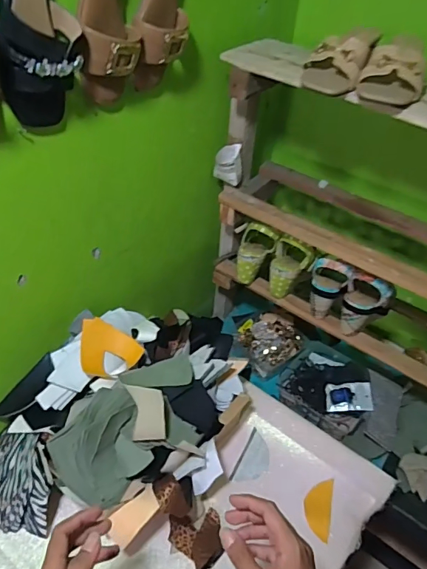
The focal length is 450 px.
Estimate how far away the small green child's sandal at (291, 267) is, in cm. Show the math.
Edge pixels: (302, 242), (272, 296)
Physical size ~ 13.7 cm
Size in pixels = sqrt((302 - 272)**2 + (296 - 242)**2) = 62 px
Depth = focal length * physical size / size in pixels = 450 * 13.7 / 62 = 99.4 cm
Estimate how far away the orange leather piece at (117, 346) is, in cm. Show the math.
Edge pixels: (80, 349), (144, 349)
Physical size ~ 11.5 cm
Size in pixels = 144 - 80 = 64 px
Depth = focal length * physical size / size in pixels = 450 * 11.5 / 64 = 80.9 cm
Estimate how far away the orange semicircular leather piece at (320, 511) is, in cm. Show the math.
Edge pixels: (330, 479), (325, 543)
Physical size ~ 11.5 cm
Size in pixels = sqrt((330 - 325)**2 + (543 - 479)**2) = 64 px
Depth = focal length * physical size / size in pixels = 450 * 11.5 / 64 = 80.9 cm
